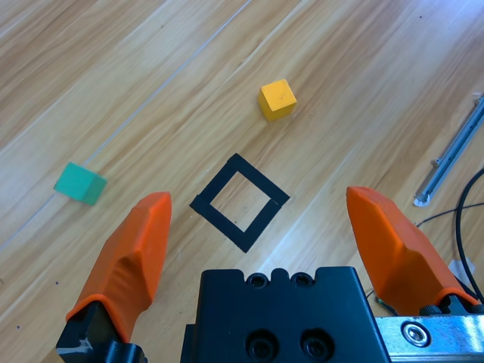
**Taking the top-left corner as the origin, which would have the maximum y pixel coordinate, the square at <224, 224> or the yellow cube at <277, 99>?**
the square

**Along a one-metre shelf, which could you line up more of, end to end: the square at <224, 224> or the yellow cube at <277, 99>?**
the yellow cube

**If a tool sweeps the metal rail at <453, 155> leftward in the camera image, does the metal rail at <453, 155> get closer to the square at <224, 224>?**
yes

**If this photo were mirrored horizontally, which would appear on the left, the metal rail at <453, 155> or the yellow cube at <277, 99>?**
the metal rail

**If this shot were printed on clear film and looked at from the front, would the square at <224, 224> appear on the left or right of the green cube at <79, 184>?**
right

**From the camera's viewpoint, on which side of the green cube at <79, 184> is the yellow cube at <277, 99> not located: right or left?**
left

